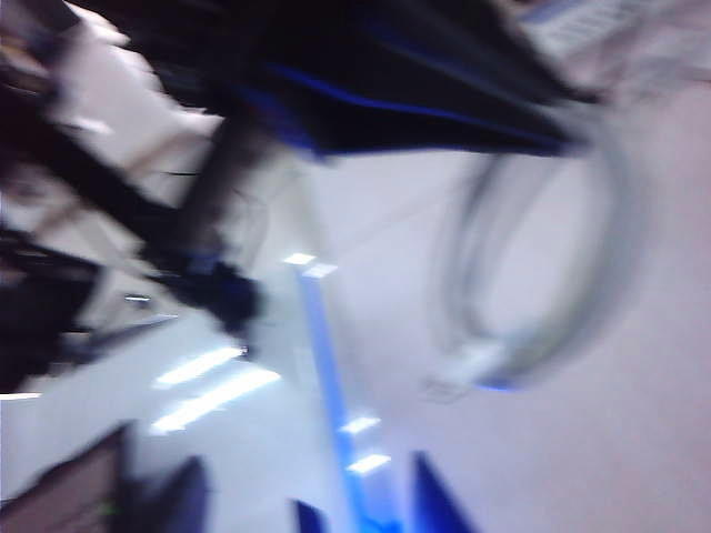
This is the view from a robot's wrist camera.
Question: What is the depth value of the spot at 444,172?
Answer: approximately 56.5 centimeters

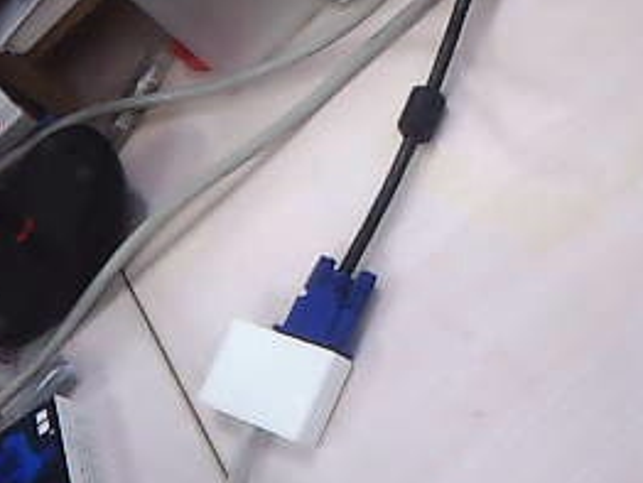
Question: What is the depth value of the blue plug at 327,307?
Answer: approximately 45.5 centimeters

